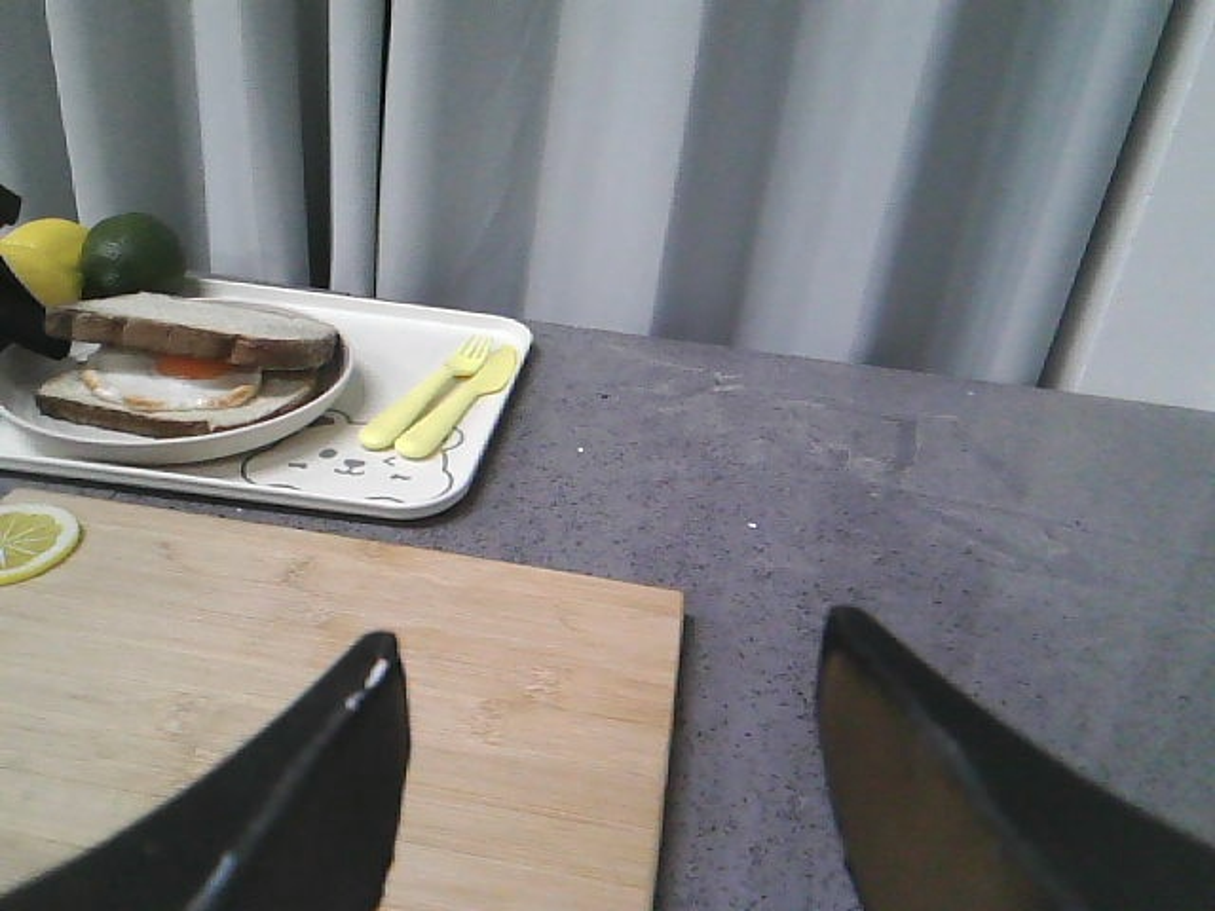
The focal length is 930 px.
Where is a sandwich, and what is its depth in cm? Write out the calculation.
Pixel: (179, 365)
Edge pixels: (86, 358), (326, 383)
Size in the image = √((326 − 86)² + (383 − 358)²) = 241 px
Real size ≈ 13.6 cm
Distance = focal length × real size ÷ size in the image = 930 × 13.6 ÷ 241 = 52.5 cm
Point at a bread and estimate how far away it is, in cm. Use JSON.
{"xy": [217, 331], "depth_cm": 53.3}
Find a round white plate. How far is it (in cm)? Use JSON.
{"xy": [221, 446], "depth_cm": 50.8}
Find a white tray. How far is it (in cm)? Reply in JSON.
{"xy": [317, 469], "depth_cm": 52.0}
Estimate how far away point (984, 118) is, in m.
0.69
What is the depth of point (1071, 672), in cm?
43.0
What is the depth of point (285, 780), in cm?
8.0
